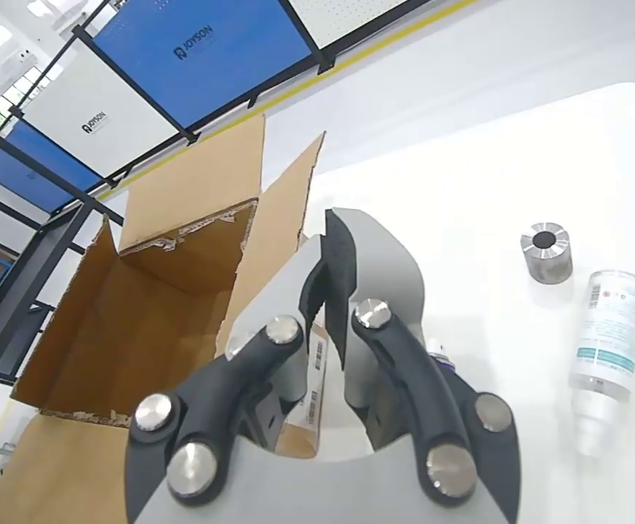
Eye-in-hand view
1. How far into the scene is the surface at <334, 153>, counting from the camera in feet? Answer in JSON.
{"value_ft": 5.7}
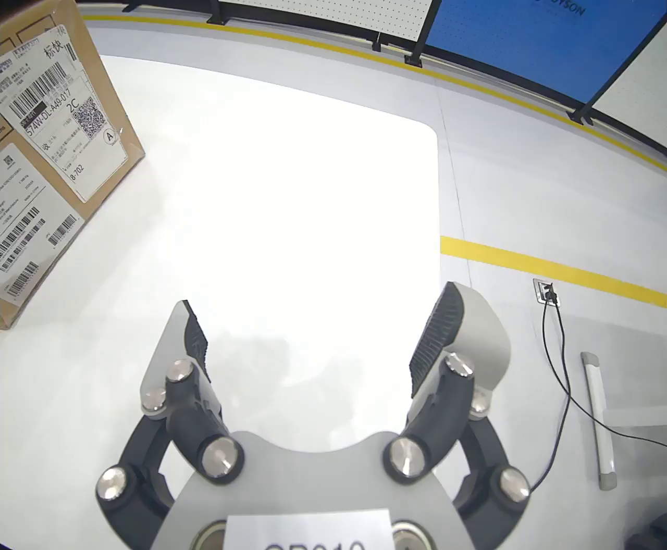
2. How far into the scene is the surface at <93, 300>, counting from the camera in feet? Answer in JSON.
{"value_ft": 0.7}
